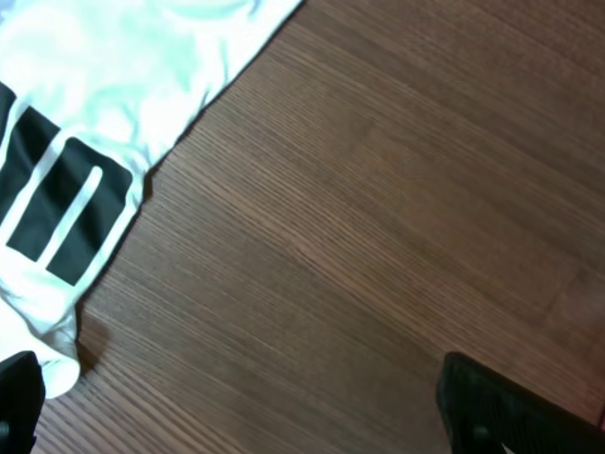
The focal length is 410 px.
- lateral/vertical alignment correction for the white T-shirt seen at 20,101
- 133 millimetres left and 33 millimetres up
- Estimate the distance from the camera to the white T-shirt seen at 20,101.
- 243 millimetres
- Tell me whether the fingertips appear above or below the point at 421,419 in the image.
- above
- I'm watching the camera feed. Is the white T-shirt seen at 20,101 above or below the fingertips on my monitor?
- above
